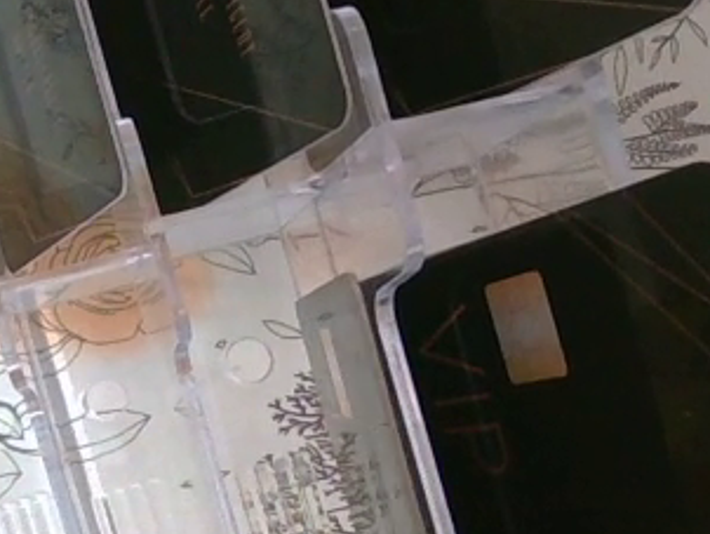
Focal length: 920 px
How far back from the lens is pixel <146, 97>? A rough figure will do. 4 inches
Which has more distance from the camera: pixel <10, 85> or pixel <494, 521>? Pixel <10, 85>
Next, the distance between pixel <494, 521> and pixel <10, 85>. A rough figure will do. 3 inches
So how far away from us is pixel <22, 154> in this picture? A rough figure will do. 5 inches
What is the distance between the camera and pixel <450, 67>? A rough figure will do. 4 inches
How far off is pixel <236, 267> from whoever took this picture? A rough figure will do. 7 inches
For this image, determine the depth of pixel <450, 394>. A rough figure will do. 4 inches
Pixel <450, 67> is how far from pixel <236, 267>? A rough figure will do. 4 inches
